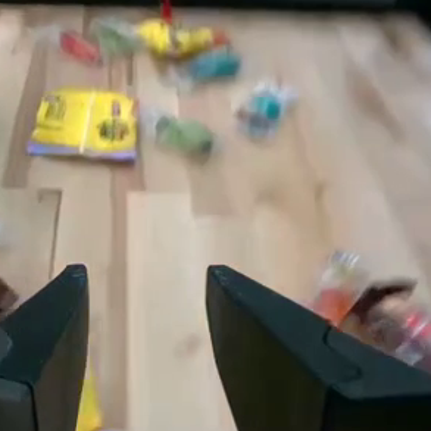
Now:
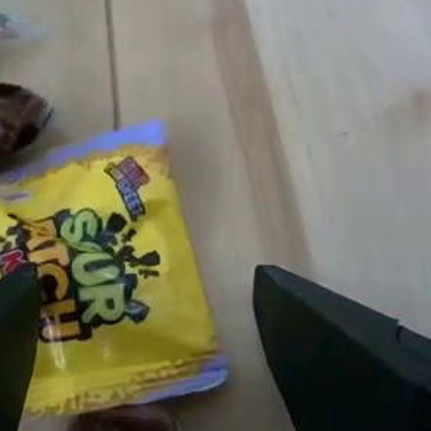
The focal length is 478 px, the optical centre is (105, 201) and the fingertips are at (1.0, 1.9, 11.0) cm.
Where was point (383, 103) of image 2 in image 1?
[177, 339]
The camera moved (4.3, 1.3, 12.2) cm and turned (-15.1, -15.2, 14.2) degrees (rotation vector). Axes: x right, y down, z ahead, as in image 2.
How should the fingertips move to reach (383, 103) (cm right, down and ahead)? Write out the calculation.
Match in image 1: (177, 339)
Lens distortion: small
Without the rotation = (177, 339) rotated by (15.1, 15.2, -14.2) degrees = (328, 177)
Parallax in y = 177 - 103 = 74 px
Pixels from centre = 177 - 201 = -24 px
Depth = (focal length × move down - pixels from centre × move ahead) / parallax = (478 × 1.3 - (-24) × 12.2) / 74 = (621.4 - (-292.8)) / 74 = 914.2 / 74 = 12.4 cm
Right of the camera = (x - centre x) × depth / focal length = (383 - 105) × 12.4 / 478 = 7.2 cm
Down from the camera = (y - centre y) × depth / focal length = (103 - 201) × 12.4 / 478 = -2.5 cm
Offset = (right, down, depth) - fingertips = (7.2, -2.5, 12.4) - (1.0, 1.9, 11.0) = (6.2, -4.4, 1.4) cm
Between the fingers? no
